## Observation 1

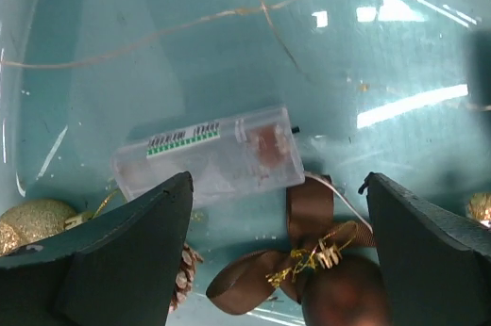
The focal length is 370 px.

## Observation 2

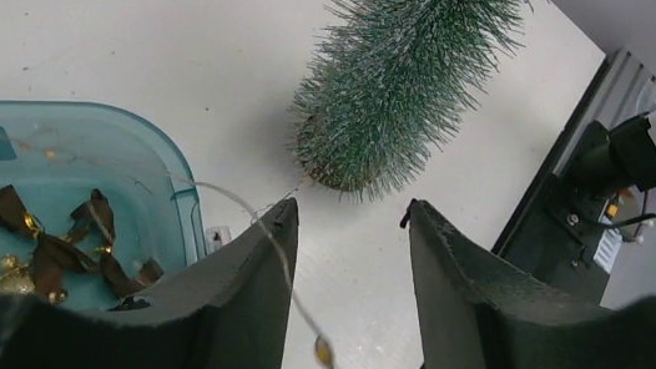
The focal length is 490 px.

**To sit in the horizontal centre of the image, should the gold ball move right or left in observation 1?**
Right.

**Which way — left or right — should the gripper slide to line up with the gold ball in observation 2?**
Left.

